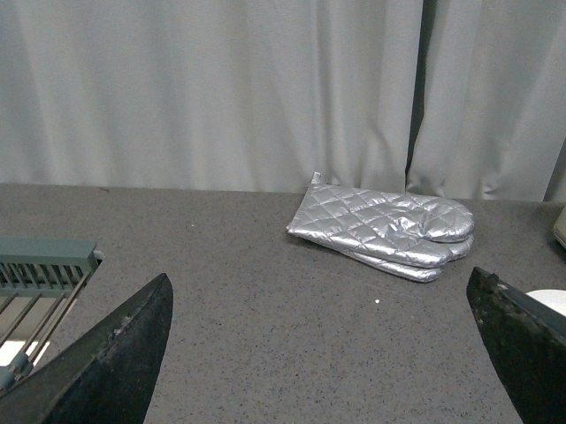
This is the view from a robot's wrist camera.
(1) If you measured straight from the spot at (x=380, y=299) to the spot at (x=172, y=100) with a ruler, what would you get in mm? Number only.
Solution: 441
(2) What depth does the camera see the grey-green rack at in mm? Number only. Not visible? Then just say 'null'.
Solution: 496
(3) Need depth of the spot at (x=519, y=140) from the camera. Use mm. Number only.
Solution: 592
